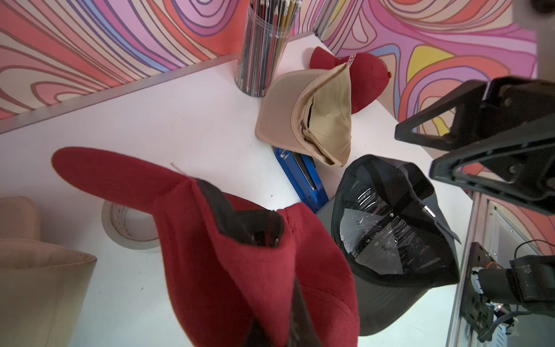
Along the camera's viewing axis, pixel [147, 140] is 324 mm out.
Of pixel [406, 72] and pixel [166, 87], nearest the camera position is pixel [166, 87].
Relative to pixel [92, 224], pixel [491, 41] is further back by 203 mm.
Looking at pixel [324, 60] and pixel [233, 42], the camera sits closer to pixel [233, 42].
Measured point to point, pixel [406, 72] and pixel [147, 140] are 714 mm apart.
